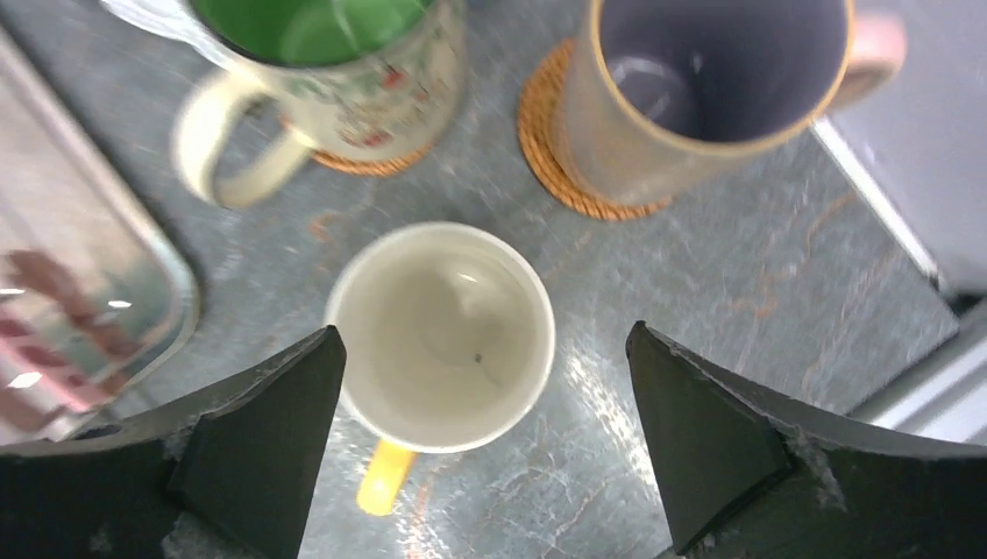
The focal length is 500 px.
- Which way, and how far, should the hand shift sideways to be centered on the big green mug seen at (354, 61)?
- left 4.5 cm
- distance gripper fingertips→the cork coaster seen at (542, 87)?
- about 18.7 cm
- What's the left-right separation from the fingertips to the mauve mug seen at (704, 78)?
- right 11.3 cm
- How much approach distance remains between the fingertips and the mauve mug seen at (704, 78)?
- about 16.6 cm
